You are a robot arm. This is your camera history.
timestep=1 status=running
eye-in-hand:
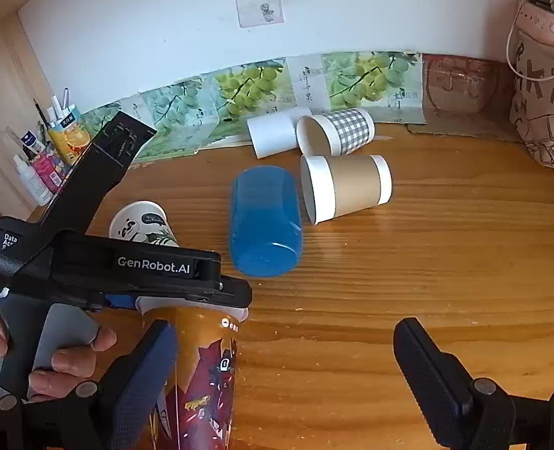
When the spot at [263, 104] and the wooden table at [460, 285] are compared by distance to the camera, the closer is the wooden table at [460, 285].
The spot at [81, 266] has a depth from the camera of 117 millimeters.
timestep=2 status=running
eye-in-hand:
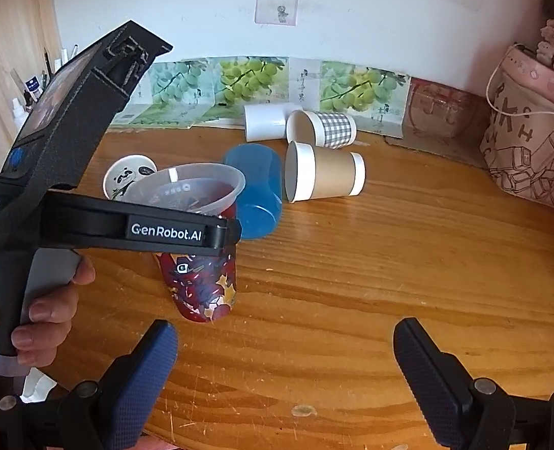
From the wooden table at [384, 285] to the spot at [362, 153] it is 239 millimeters.
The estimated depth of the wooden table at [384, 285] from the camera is 288 millimeters.
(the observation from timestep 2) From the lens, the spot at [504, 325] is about 245 millimeters away.
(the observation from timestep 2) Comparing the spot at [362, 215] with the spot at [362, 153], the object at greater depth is the spot at [362, 153].
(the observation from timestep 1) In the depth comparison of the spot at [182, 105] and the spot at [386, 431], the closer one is the spot at [386, 431].
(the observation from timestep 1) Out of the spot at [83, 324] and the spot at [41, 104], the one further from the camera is the spot at [41, 104].
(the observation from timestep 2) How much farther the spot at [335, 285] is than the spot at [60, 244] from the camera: 193 millimeters.
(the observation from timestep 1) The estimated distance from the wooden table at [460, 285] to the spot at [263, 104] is 431 millimeters.
